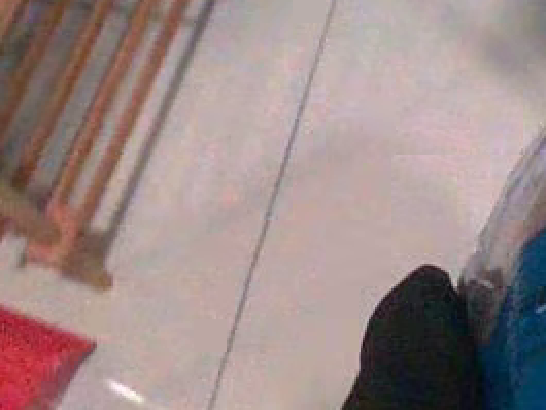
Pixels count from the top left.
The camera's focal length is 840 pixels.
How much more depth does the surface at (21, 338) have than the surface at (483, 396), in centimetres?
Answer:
69.5
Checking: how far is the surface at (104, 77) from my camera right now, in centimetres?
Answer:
83.8
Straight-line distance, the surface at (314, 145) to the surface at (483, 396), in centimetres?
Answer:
72.9
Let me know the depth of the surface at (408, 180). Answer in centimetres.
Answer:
75.8
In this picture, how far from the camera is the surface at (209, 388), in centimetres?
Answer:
71.9
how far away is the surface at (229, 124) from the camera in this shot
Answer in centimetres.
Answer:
82.9
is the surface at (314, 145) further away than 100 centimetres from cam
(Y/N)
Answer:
N
